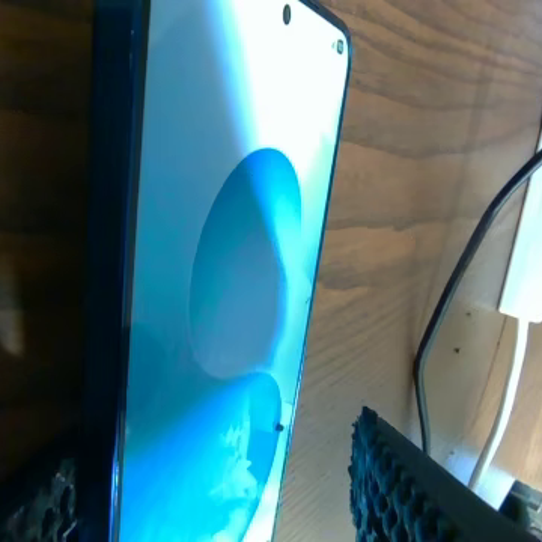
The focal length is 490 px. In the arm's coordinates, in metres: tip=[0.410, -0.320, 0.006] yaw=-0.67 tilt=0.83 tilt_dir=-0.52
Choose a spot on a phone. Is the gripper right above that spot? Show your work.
Phone: pixel (238, 76)
Where the gripper would land: (198, 429)
Error right in the image: about 0.009 m
Error up in the image: about 0.067 m
Image right, in the arm's axes = (cos(yaw), sin(yaw)) = (cos(-0.67), sin(-0.67)) = (0.784, -0.621)
Image up, in the arm's axes = (-sin(yaw), cos(yaw)) = (0.621, 0.784)
Move = error right * image right + error up * image up = 0.009 * (0.784, -0.621) + 0.067 * (0.621, 0.784) = (0.049, 0.047) m
Goal = tip + move = (0.410, -0.320) + (0.049, 0.047) = (0.459, -0.273) m
Length of the move = sqrt(0.049^2 + 0.047^2) = 0.068 m
Lined up (within 0.02 m)? 0.068 >= 0.02, so no
